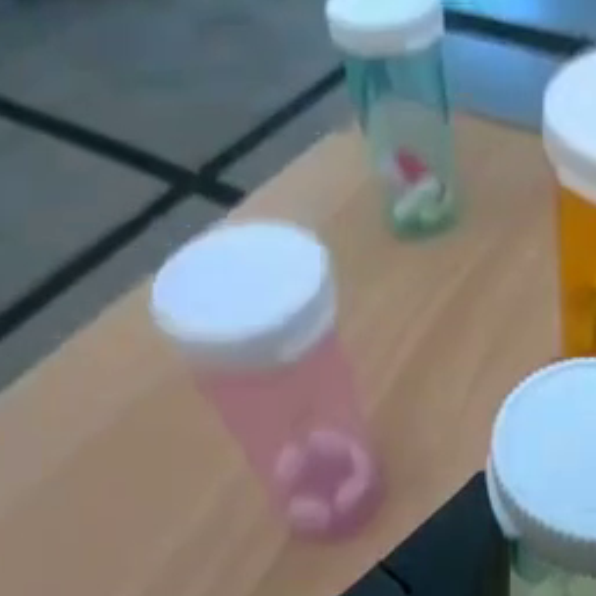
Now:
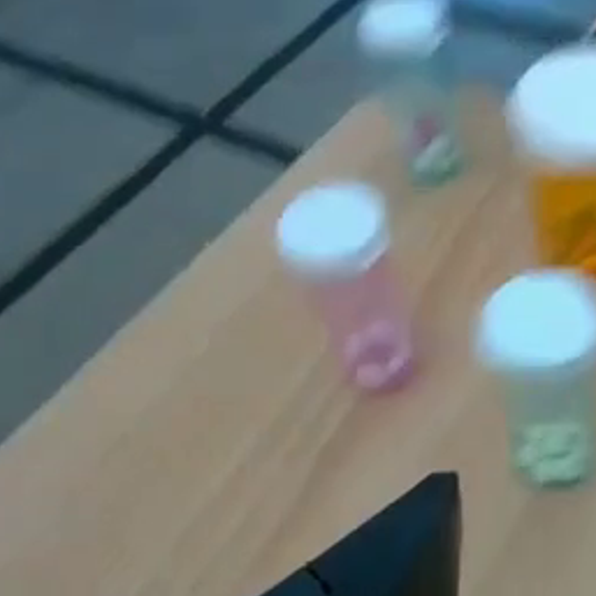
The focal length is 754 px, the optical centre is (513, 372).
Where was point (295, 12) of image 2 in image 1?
[293, 78]
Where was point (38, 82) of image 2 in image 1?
[27, 135]
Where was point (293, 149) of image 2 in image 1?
hidden
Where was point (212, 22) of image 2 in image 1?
[209, 83]
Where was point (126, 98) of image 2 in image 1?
[115, 154]
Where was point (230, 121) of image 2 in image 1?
[220, 181]
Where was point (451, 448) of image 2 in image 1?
out of view
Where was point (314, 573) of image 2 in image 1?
on the gripper
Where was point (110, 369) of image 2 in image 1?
out of view
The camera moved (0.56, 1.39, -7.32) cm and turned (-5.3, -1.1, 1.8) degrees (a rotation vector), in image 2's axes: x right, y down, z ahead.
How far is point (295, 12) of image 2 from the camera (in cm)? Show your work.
Match in image 1: (293, 78)
Lens distortion: small
Without the rotation = (293, 78) rotated by (5.3, 1.1, -1.8) degrees = (289, 4)
Disparity in y = 4 - 12 = -8 px, too small to triangulate
Estimated depth ≈ 222.4 cm
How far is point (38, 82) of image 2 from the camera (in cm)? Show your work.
Match in image 1: (27, 135)
Lens distortion: too large to triangulate
Estimated depth ≈ 213.7 cm
